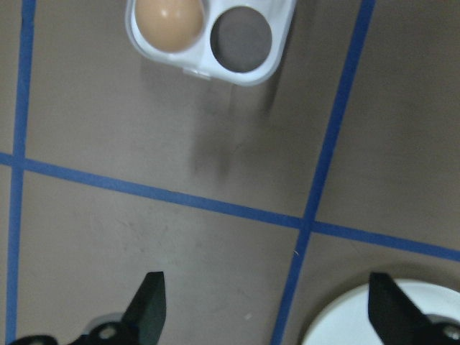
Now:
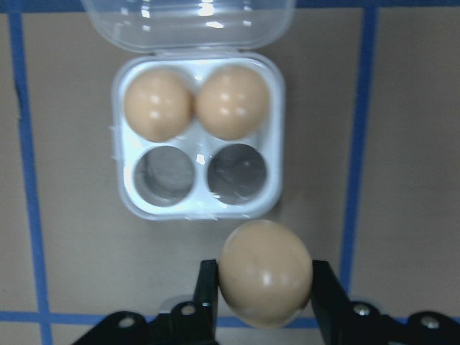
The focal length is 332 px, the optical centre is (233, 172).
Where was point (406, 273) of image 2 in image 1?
[375, 185]
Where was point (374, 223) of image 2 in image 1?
[358, 129]
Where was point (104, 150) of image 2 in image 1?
out of view
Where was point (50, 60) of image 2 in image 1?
out of view
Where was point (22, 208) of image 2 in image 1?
[17, 42]
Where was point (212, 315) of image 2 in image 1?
on the gripper
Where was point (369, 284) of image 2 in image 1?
[339, 189]
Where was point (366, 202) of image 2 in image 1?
[355, 107]
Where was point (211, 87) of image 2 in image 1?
out of view
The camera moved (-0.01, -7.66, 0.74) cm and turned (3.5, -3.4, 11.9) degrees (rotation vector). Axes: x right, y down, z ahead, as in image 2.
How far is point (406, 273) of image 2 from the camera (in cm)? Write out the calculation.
Same point in image 1: (375, 185)
Lens distortion: small
Without the rotation = (375, 185) rotated by (-3.5, 3.4, -11.9) degrees = (401, 173)
Disparity in y = 173 - 273 = -100 px
Pixels from centre = 173 - 172 = 1 px
Depth = (focal length × move down - pixels from centre × move ahead) / disparity = (332 × (-7.66) - 1 × 0.74) / (-100) = (-2543.12 - 0.74) / (-100) = -2543.86 / (-100) = 25.4 cm
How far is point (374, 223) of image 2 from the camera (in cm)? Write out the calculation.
Same point in image 1: (358, 129)
Lens distortion: small
Without the rotation = (358, 129) rotated by (-3.5, 3.4, -11.9) degrees = (370, 121)
Disparity in y = 121 - 223 = -102 px
Pixels from centre = 121 - 172 = -51 px
Depth = (focal length × move down - pixels from centre × move ahead) / disparity = (332 × (-7.66) - (-51) × 0.74) / (-102) = (-2543.12 - (-37.74)) / (-102) = -2505.38 / (-102) = 24.6 cm
